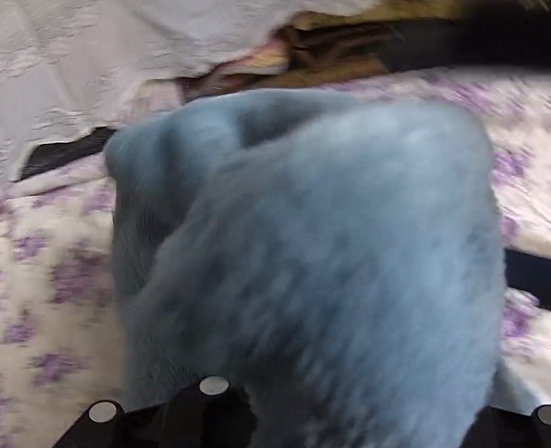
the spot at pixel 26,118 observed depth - 47 centimetres.
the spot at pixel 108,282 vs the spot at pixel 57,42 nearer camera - The spot at pixel 108,282.
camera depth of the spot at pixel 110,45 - 44 centimetres.
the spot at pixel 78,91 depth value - 47 centimetres.
